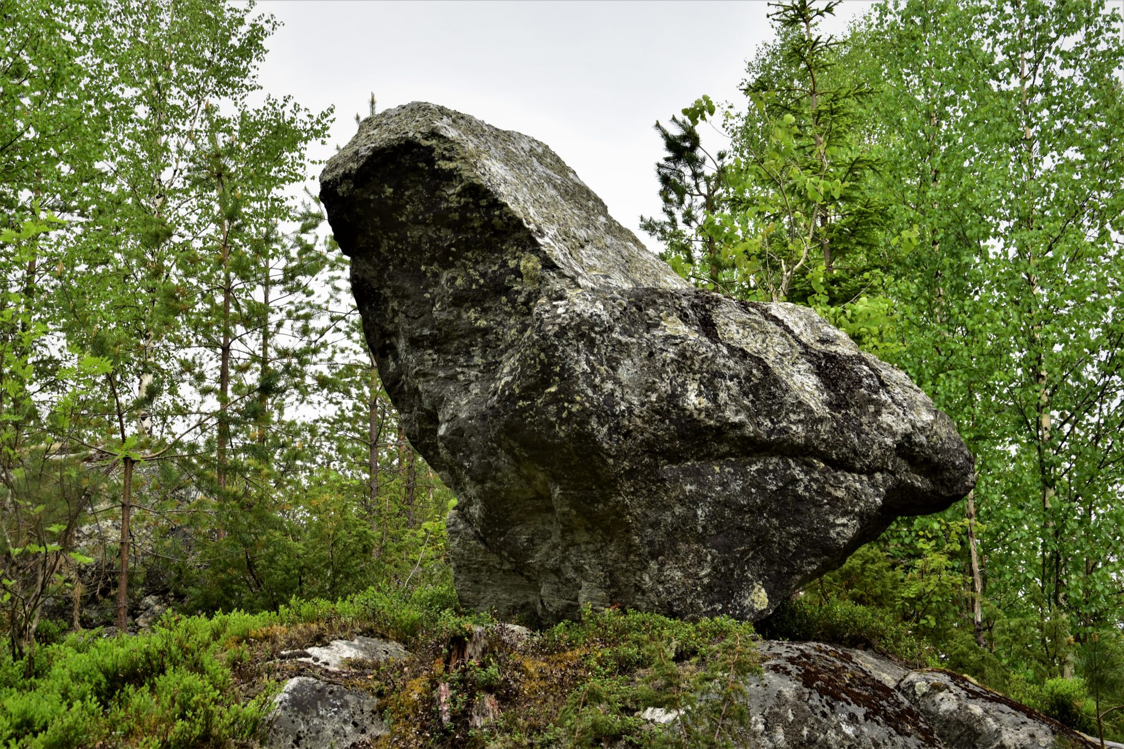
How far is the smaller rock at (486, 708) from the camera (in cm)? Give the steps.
Edge pixels: (484, 692), (484, 726)
Real span ≈ 13.6 cm
Span in the image = 726 - 692 = 34 px
Focal length ≈ 1780 px
Depth = focal length · real span / span in the image = 1780 · 13.6 / 34 = 712.0 cm
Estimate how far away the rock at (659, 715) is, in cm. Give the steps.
Edge pixels: (638, 713), (682, 715)
Real span ≈ 17.5 cm
Span in the image = √((682 - 638)² + (715 - 713)²) = 44 px
Depth = focal length · real span / span in the image = 1780 · 17.5 / 44 = 708.0 cm
